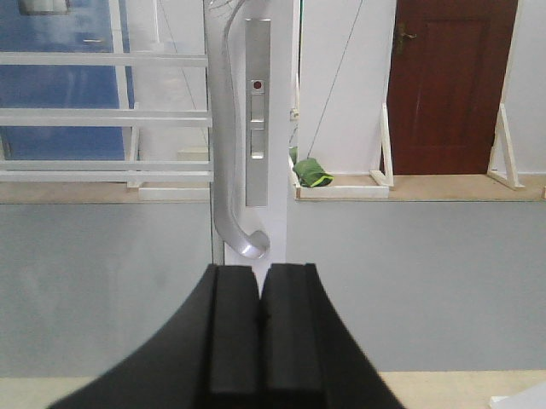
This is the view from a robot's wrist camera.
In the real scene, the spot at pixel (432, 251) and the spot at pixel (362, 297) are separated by 0.62 m, point to point.
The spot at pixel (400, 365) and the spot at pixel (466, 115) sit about 2.43 m from each other.
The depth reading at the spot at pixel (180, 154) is 0.51 m.
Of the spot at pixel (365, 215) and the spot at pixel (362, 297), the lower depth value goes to the spot at pixel (362, 297).
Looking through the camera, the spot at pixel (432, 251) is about 2.17 m away.
